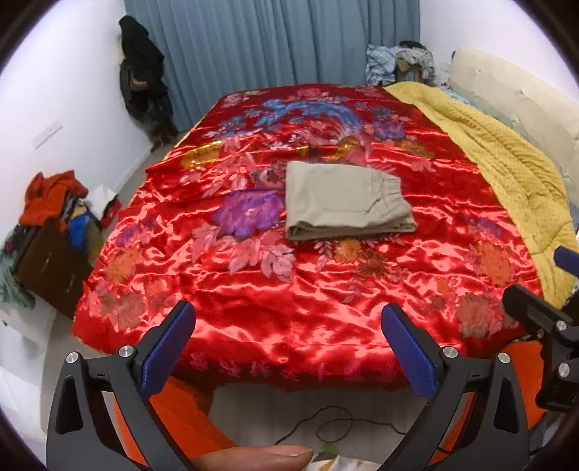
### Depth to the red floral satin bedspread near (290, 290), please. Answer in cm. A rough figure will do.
36 cm

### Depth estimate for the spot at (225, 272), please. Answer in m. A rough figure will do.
0.39 m

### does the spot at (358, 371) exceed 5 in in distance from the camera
yes

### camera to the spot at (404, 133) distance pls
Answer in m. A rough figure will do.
0.71 m

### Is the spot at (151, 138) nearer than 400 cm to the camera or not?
yes

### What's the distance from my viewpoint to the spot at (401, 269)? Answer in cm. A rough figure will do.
36 cm

